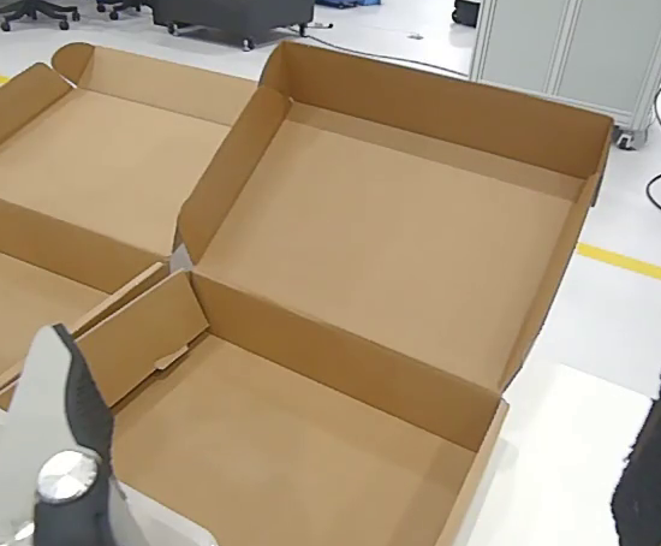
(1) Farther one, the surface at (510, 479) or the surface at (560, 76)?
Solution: The surface at (560, 76).
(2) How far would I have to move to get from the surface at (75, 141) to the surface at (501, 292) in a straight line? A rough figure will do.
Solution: 528 mm.
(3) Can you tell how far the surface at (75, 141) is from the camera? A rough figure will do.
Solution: 704 mm.
